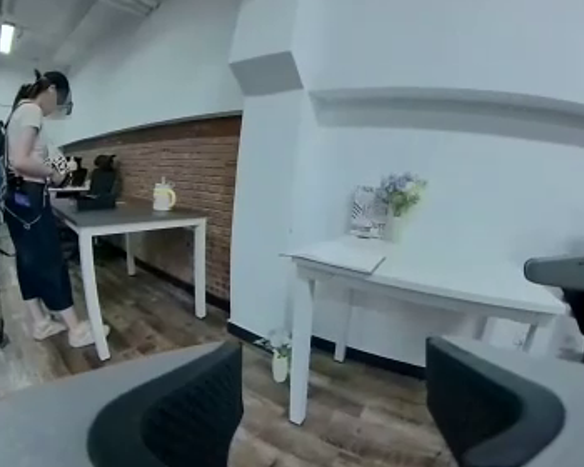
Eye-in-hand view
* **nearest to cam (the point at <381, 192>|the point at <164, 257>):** the point at <381, 192>
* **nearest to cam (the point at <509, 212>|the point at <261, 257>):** the point at <509, 212>
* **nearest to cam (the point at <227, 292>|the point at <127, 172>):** the point at <227, 292>
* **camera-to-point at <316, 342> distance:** 1.51 meters
